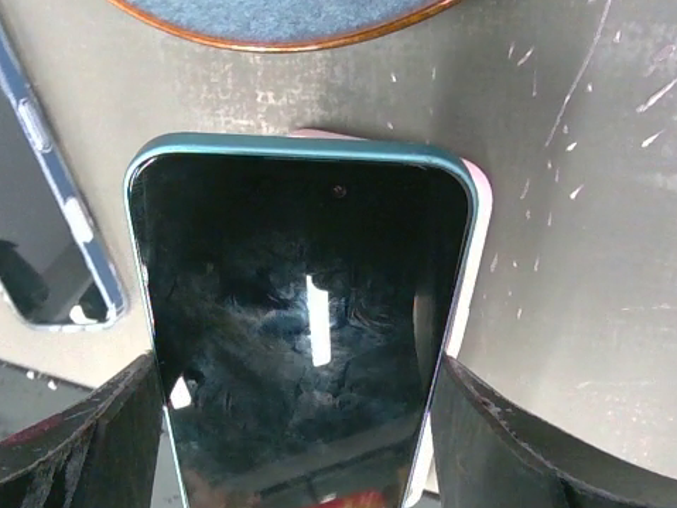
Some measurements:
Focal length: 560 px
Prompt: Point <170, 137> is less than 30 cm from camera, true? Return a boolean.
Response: True

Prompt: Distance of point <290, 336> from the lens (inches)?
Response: 5.1 in.

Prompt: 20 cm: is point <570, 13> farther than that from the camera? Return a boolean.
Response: False

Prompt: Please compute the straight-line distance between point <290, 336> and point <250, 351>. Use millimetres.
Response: 11 mm.

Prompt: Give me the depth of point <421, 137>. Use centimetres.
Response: 17.3 cm.

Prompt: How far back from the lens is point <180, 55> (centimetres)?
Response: 19.1 cm.

